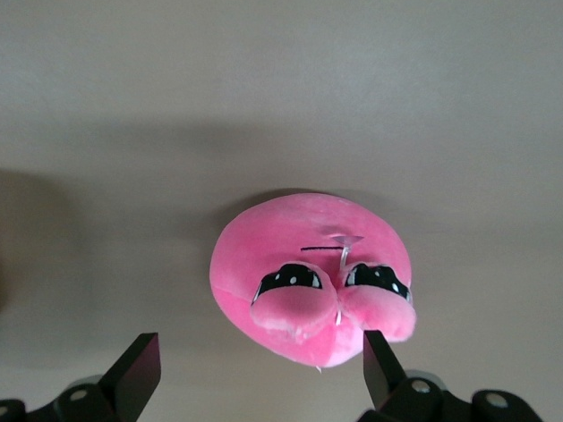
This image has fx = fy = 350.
Question: Please tell me the depth of pixel (218, 391) as seen from the camera.
Answer: 45.2 centimeters.

Question: Distance of pixel (92, 113) from the lens?
Answer: 35.2 centimeters.

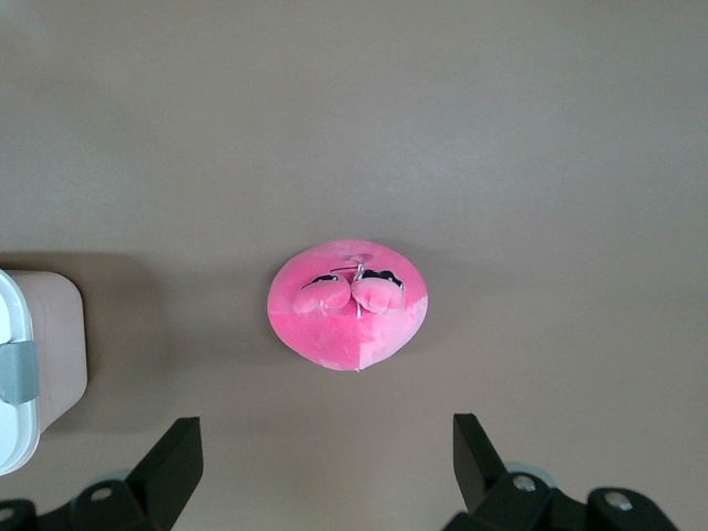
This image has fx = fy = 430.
Question: Please tell me the depth of pixel (183, 470) as seen from the camera.
Answer: 13.9 centimeters.

Question: Distance of pixel (55, 388) from the lens?
Answer: 51.0 centimeters.

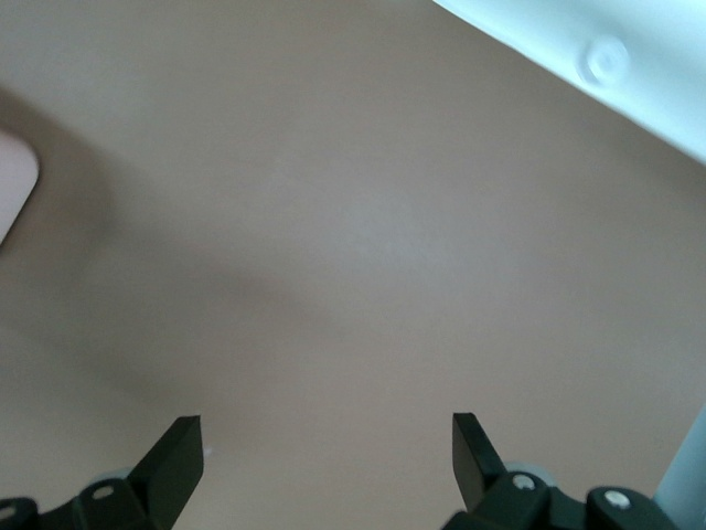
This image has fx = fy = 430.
Question: Please tell me the depth of pixel (555, 198) as seen from the camera.
Answer: 62.5 centimeters.

Question: Distance of pixel (662, 474) from the lens?
Answer: 66.9 centimeters.

